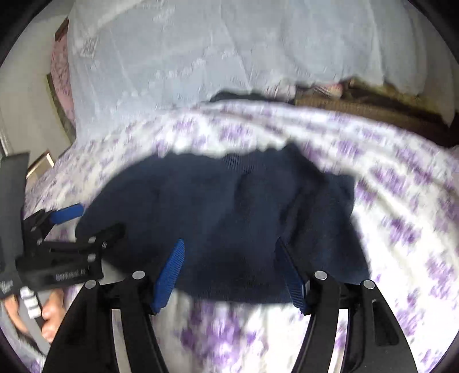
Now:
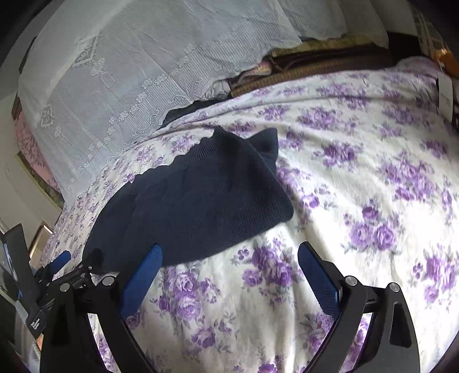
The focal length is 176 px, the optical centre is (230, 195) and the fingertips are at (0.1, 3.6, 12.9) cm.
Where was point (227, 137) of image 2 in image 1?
[303, 159]
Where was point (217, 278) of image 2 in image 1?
[270, 332]
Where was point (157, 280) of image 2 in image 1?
[182, 308]
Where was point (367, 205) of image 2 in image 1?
[411, 294]
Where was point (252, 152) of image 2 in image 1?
[337, 195]
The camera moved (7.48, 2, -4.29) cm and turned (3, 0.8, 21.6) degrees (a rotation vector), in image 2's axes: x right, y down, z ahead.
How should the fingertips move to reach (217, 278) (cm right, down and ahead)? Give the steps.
Same point in image 1: (270, 332)
Lens distortion: too large to triangulate
Estimated depth ≈ 13.5 cm
Right of the camera ≈ -1.1 cm
Down from the camera ≈ 6.9 cm
Offset = (right, down, depth) - fingertips = (-1.1, 6.9, 13.5) - (0.1, 3.6, 12.9) = (-1.2, 3.3, 0.6) cm
Between the fingers? no
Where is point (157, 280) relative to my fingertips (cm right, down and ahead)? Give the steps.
Same point in image 1: (182, 308)
Lens distortion: too large to triangulate
Estimated depth ≈ 15.6 cm
Right of the camera ≈ -7.6 cm
Down from the camera ≈ 8.8 cm
Offset = (right, down, depth) - fingertips = (-7.6, 8.8, 15.6) - (0.1, 3.6, 12.9) = (-7.7, 5.2, 2.7) cm
Between the fingers? no
